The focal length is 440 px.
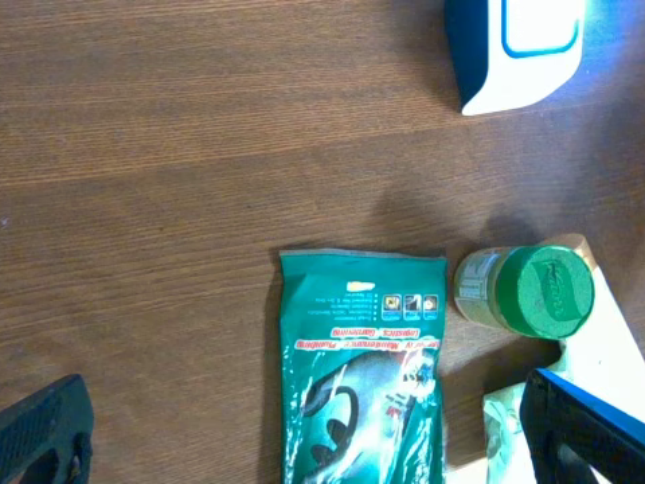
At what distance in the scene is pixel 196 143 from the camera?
0.335 metres

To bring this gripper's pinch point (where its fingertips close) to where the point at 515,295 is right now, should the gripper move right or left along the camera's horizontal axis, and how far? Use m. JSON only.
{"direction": "right", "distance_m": 0.136}

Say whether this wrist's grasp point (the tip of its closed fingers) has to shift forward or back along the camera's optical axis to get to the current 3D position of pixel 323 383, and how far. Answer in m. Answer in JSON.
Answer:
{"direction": "forward", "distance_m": 0.239}

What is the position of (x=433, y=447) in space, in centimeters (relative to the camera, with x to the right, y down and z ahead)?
(9.0, 16.7, 35.6)

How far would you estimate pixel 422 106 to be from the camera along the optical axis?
38.8 cm

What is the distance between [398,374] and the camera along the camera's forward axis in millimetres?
345

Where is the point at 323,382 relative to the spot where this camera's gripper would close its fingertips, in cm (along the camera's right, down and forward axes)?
(0.4, 7.4, 23.9)

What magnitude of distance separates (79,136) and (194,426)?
231 mm

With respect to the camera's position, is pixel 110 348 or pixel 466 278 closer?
pixel 110 348

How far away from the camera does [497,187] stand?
404mm

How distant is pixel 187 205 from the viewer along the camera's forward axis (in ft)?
1.085

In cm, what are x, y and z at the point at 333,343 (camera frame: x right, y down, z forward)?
(0.8, 7.8, 33.6)

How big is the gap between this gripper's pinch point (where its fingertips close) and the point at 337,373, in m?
0.251

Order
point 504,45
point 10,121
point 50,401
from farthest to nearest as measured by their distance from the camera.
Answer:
point 504,45 → point 10,121 → point 50,401

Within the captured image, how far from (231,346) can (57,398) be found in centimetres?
25.7

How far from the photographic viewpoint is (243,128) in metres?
0.345

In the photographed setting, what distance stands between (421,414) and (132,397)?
22.2cm

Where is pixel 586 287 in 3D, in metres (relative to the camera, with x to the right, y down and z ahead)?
(0.187, 0.032, 0.313)

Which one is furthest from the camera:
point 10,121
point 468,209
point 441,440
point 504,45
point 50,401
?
point 468,209

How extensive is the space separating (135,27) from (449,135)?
10.79 inches

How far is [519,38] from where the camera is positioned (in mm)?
337

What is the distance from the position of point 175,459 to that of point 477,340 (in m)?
0.265

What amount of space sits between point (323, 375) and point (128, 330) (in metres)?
0.149

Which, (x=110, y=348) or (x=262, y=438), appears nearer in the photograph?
(x=110, y=348)

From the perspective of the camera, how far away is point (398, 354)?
0.344m

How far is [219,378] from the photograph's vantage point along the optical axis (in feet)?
1.077
